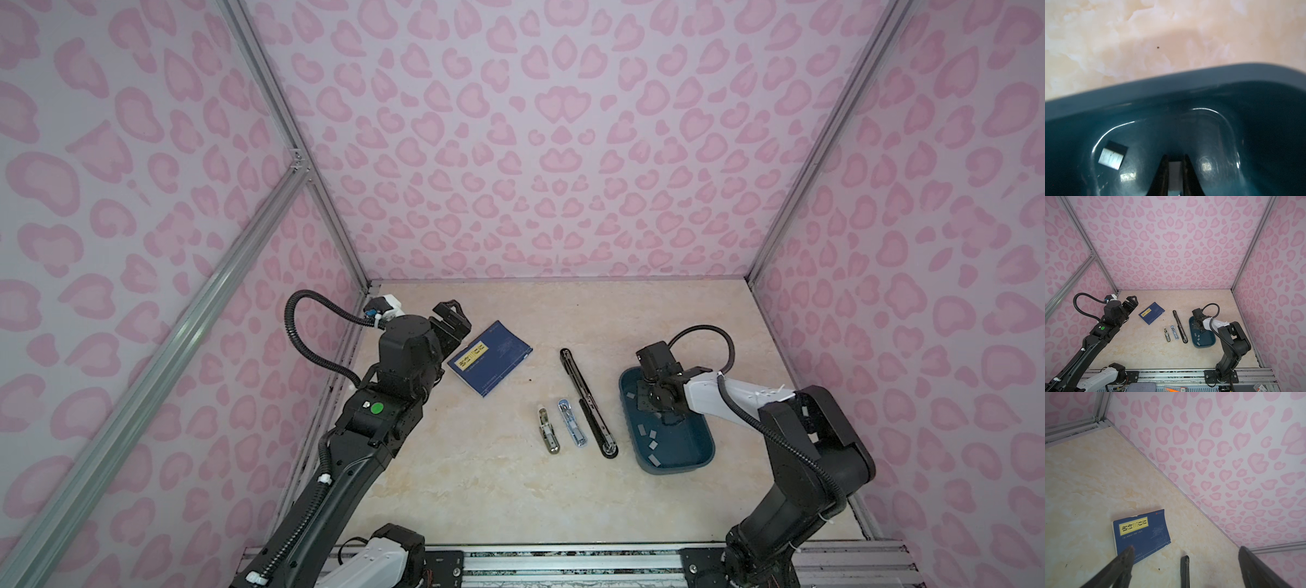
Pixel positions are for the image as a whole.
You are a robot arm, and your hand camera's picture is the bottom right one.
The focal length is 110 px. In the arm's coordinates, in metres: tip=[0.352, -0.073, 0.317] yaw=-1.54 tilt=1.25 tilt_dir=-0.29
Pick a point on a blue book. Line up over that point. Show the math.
Blue book: pixel (1141, 532)
Where the gripper would land: (1097, 572)
Gap right in the image ~ 0.080 m
Gap up in the image ~ 0.102 m
Image right, in the arm's axes = (cos(yaw), sin(yaw)) = (cos(-1.54), sin(-1.54)) = (0.031, -1.000)
Image up, in the arm's axes = (-sin(yaw), cos(yaw)) = (1.000, 0.031)
Move = gap right * image right + gap up * image up = 0.080 * (0.031, -1.000) + 0.102 * (1.000, 0.031) = (0.104, -0.077) m
Target = tip + move = (0.352, -0.073) + (0.104, -0.077) = (0.456, -0.150) m
Length of the move = sqrt(0.104**2 + (-0.077)**2) = 0.129 m
Lined up before the move (within 0.02 m)? 0.129 >= 0.02, so no
